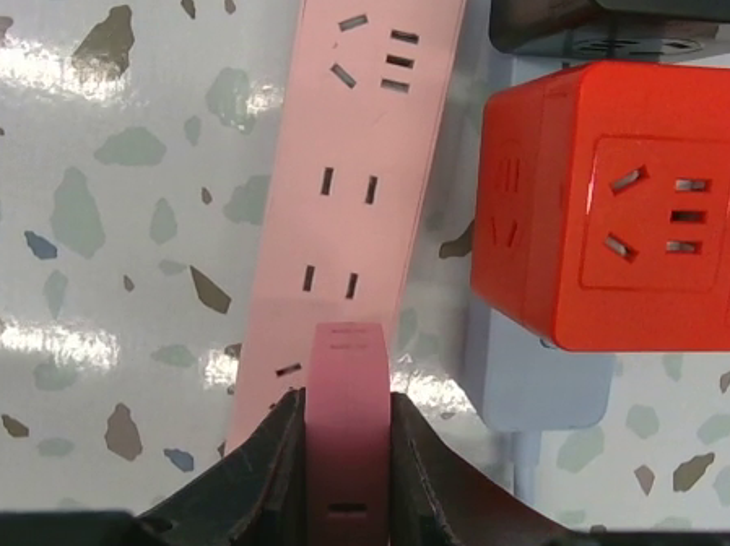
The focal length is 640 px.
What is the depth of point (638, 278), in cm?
13.3
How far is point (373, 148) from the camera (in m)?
0.178
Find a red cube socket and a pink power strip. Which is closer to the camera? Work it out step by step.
Red cube socket: at (654, 192), depth ≈ 12.9 cm
Pink power strip: at (382, 5), depth ≈ 16.9 cm
Depths: 12.9 < 16.9
Closer: red cube socket
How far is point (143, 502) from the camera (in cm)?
22.8
